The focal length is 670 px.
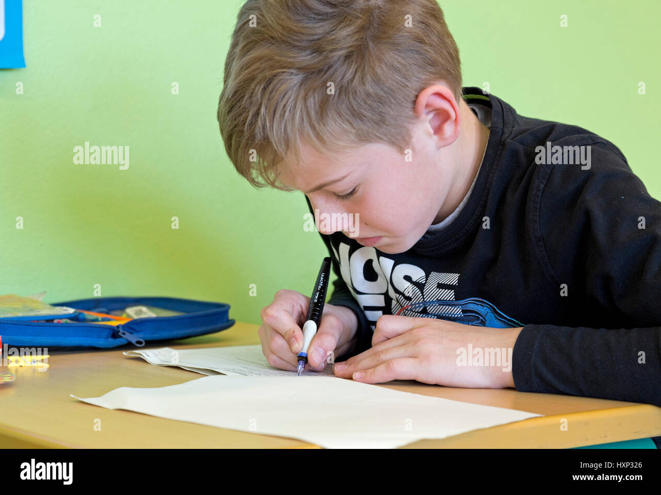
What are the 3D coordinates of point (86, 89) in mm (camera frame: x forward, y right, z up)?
(1179, -431, 278)

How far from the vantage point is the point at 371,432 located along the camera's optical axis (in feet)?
1.57

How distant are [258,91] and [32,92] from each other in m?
0.59

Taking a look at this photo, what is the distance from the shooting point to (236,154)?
0.80 meters

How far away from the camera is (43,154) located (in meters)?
1.15

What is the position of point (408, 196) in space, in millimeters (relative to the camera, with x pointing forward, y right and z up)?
(806, 94, 62)

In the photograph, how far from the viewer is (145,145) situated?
4.09 ft

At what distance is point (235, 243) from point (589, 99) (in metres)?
1.02

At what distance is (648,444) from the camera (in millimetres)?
647

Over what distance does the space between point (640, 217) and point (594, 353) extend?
0.15m

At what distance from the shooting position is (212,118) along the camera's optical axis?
132cm

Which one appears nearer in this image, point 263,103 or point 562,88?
point 263,103

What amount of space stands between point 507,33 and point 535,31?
0.28 ft

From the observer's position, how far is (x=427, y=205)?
0.84 metres

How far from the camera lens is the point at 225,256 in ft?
4.47

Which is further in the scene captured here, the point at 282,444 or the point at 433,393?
the point at 433,393

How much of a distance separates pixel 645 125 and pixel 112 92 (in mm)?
1393

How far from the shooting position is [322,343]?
831 mm

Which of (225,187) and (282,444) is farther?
(225,187)

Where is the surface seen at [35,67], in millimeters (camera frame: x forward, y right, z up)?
(1127, -497, 304)

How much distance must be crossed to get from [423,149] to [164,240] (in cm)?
66
